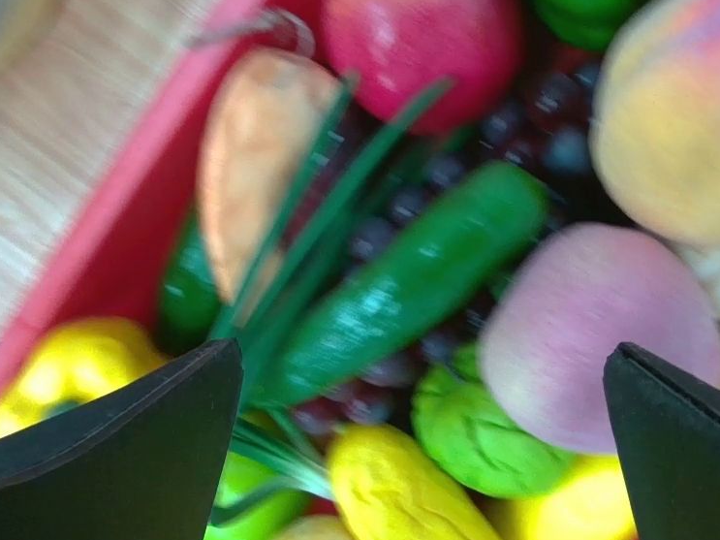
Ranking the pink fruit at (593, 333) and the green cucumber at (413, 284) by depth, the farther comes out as the green cucumber.
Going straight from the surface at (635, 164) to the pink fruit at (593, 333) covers 50 mm.
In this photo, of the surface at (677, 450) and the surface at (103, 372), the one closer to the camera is the surface at (677, 450).
